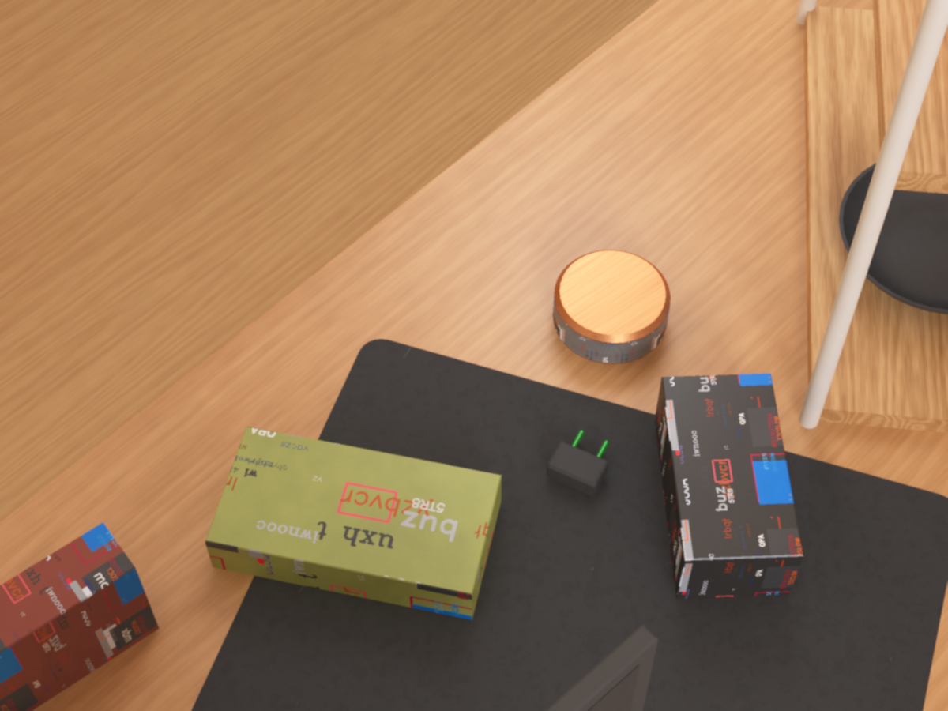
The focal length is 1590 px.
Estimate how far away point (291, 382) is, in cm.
115.2
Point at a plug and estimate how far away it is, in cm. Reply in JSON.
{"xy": [578, 466], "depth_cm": 109.1}
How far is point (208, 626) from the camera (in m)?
1.042
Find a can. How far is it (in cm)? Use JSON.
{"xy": [611, 306], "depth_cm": 114.7}
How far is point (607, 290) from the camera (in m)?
1.155
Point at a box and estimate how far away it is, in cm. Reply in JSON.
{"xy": [356, 522], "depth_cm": 104.3}
